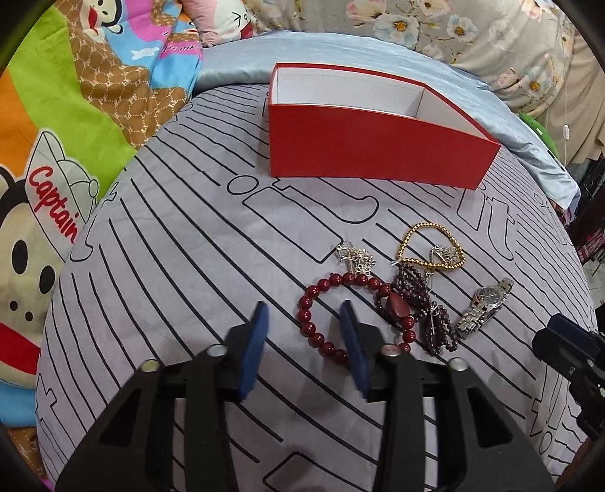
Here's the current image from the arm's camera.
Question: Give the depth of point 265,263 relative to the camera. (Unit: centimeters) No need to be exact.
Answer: Roughly 14 cm

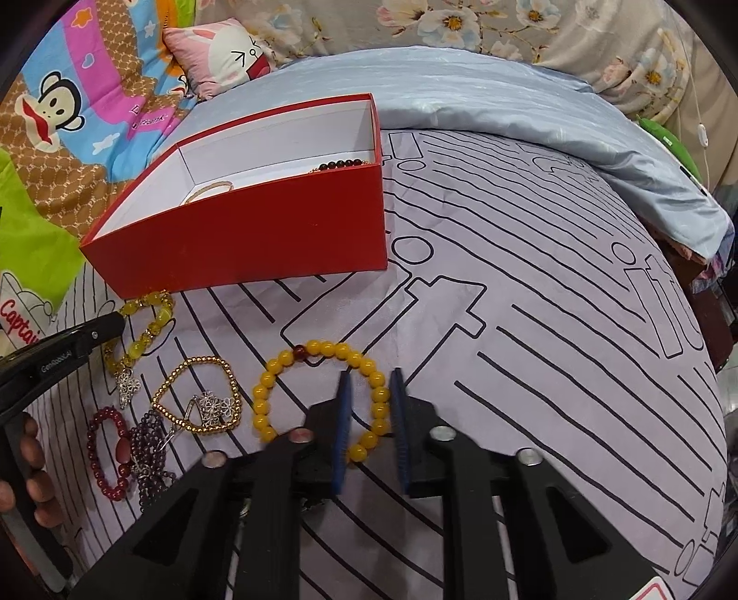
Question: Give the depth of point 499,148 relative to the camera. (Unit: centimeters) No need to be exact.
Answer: Roughly 26 cm

